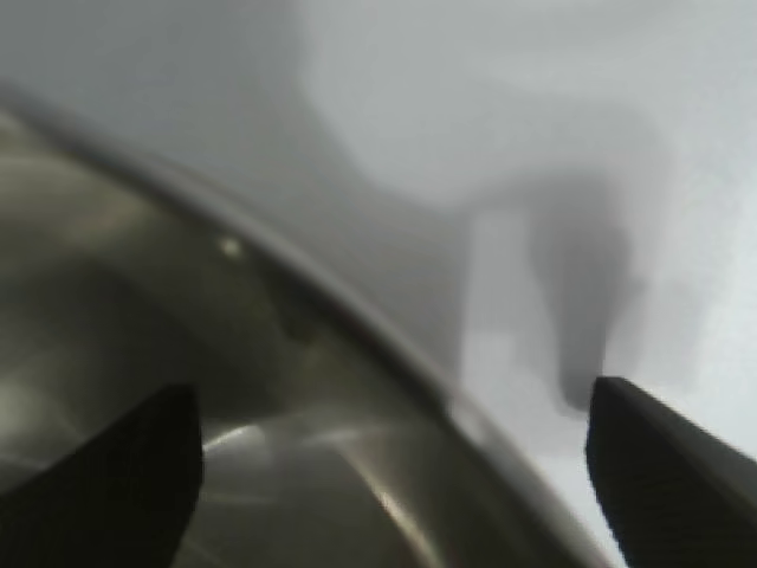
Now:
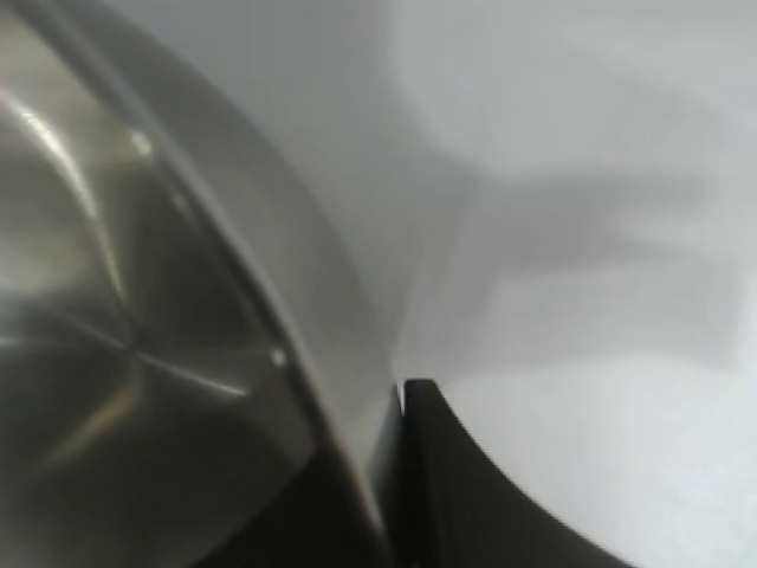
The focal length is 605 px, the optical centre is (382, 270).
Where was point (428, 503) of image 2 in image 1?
on the gripper
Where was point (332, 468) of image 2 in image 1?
on the gripper
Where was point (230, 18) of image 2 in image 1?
out of view
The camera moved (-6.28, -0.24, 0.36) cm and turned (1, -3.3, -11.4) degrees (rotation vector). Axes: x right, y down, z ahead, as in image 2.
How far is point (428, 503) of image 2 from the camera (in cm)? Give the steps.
In image 1: it moves with the camera, so can't triangulate
Estimated depth ≈ 7.8 cm
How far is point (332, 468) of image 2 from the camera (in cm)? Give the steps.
In image 1: it moves with the camera, so can't triangulate
Estimated depth ≈ 8.7 cm
